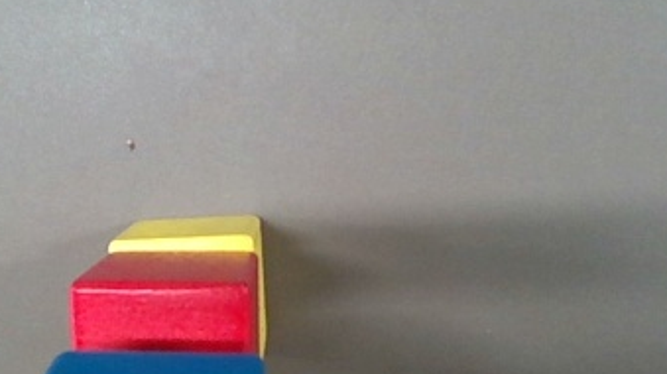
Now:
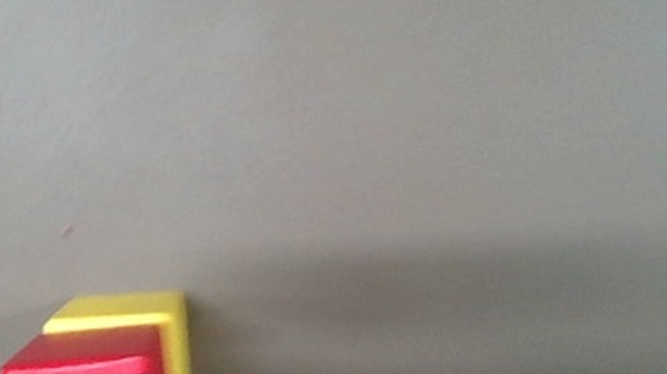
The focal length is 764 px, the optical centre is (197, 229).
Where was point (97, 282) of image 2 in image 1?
[164, 205]
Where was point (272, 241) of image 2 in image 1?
[364, 159]
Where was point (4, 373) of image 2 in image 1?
[75, 290]
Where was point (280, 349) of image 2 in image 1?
[369, 283]
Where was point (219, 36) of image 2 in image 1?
out of view
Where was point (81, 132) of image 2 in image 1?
[148, 33]
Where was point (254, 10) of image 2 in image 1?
out of view
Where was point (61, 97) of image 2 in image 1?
out of view
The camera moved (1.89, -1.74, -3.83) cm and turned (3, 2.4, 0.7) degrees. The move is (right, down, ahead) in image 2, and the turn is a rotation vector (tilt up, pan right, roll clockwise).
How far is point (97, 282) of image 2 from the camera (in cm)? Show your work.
Match in image 1: (164, 205)
Lens distortion: small
Corrected for the turn = (164, 205) rotated by (-3, -2.4, -0.7) degrees = (132, 246)
Shift in y = 246 − 282 = -36 px
Pixels from centre = 246 − 229 = 17 px
Depth = (focal length × move down − pixels from centre × move ahead) / shift = (764 × (-1.74) − 17 × (-3.83)) / (-36) = (-1329.36 − (-65.11)) / (-36) = -1264.25 / (-36) = 35.1 cm
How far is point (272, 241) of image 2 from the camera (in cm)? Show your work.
Match in image 1: (364, 159)
Lens distortion: small
Corrected for the turn = (364, 159) rotated by (-3, -2.4, -0.7) degrees = (330, 198)
Shift in x = 330 − 272 = 58 px
Pixels from centre = 330 − 197 = 133 px
Depth = (focal length × move right − pixels from centre × move ahead) / shift = (764 × 1.89 − 133 × (-3.83)) / 58 = (1443.96 − (-509.39)) / 58 = 1953.35 / 58 = 33.7 cm
